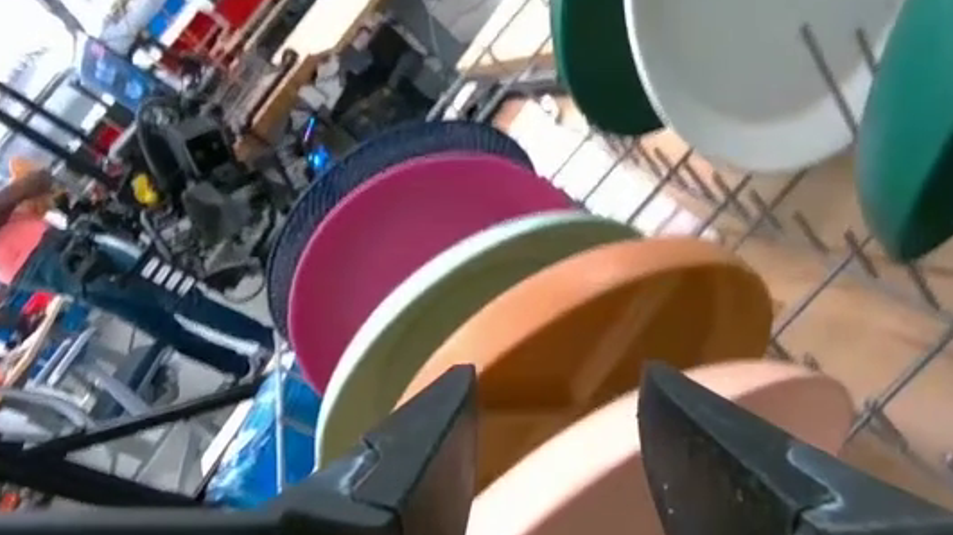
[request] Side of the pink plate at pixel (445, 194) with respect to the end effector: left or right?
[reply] left
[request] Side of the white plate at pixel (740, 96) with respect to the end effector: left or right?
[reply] right
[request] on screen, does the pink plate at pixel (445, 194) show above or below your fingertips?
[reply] above
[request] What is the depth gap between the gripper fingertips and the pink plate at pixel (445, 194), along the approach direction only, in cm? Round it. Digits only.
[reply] 23
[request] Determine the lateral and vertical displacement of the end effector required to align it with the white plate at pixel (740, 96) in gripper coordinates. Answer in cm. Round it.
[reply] right 11 / up 4
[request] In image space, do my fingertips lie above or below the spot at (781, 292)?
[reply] below
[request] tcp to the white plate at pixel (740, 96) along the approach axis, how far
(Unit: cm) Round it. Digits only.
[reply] 23
